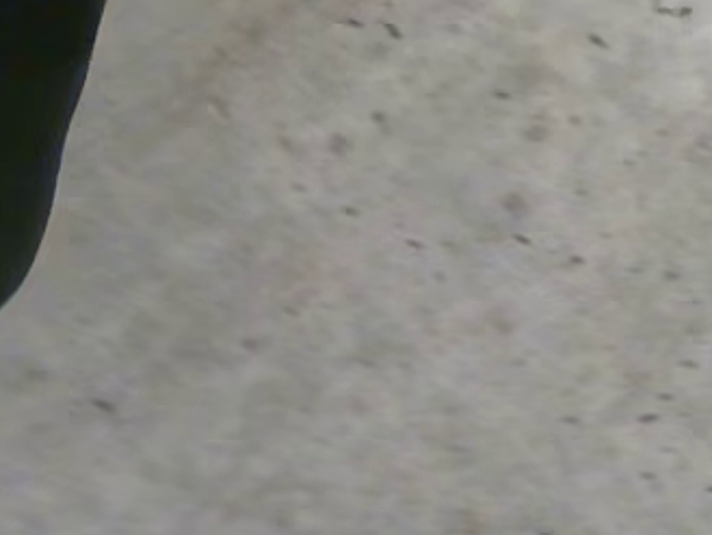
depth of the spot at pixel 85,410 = 451 mm
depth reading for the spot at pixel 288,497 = 436 mm
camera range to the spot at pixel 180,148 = 492 mm
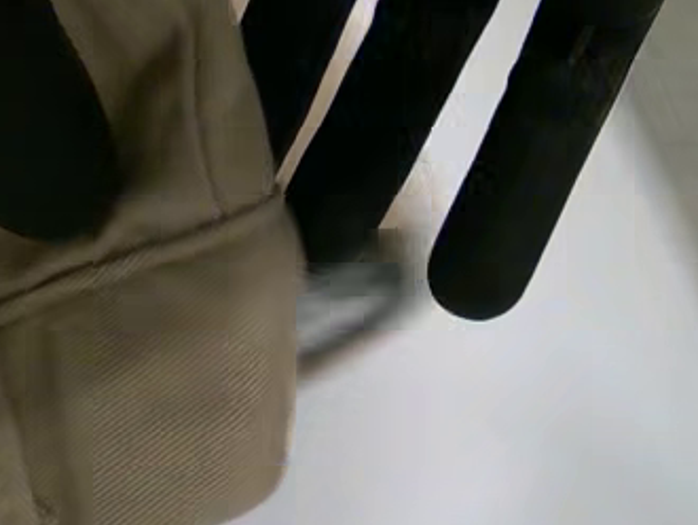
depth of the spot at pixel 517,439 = 267 mm
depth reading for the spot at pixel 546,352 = 290 mm
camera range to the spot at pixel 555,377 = 288 mm
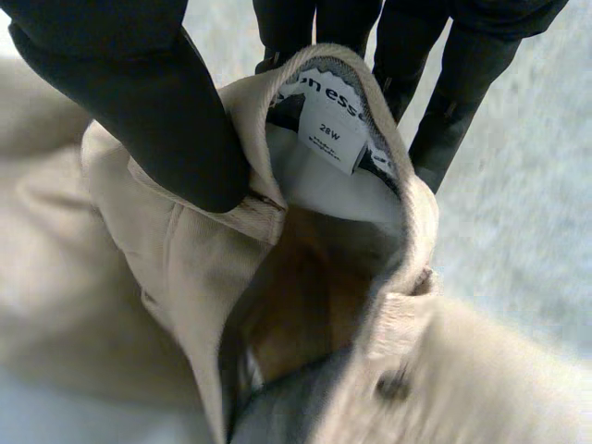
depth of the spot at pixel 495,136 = 556 mm
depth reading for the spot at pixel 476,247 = 573 mm
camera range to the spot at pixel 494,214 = 560 mm
